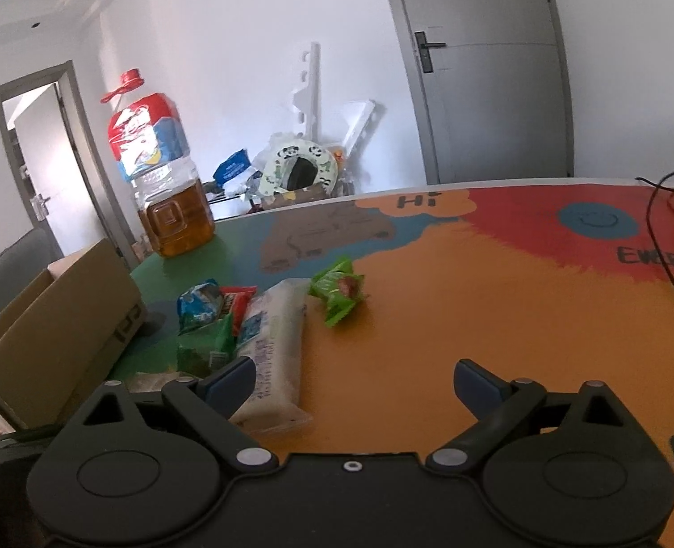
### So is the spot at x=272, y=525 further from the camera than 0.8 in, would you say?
yes

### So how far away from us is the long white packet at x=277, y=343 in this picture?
approximately 7.6 in

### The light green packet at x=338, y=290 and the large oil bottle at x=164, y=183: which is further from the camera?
the large oil bottle

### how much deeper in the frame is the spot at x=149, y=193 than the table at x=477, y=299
approximately 7.6 in

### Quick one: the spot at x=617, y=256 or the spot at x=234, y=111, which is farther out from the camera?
the spot at x=234, y=111

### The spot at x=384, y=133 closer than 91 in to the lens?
yes

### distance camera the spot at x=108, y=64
approximately 70.2 in

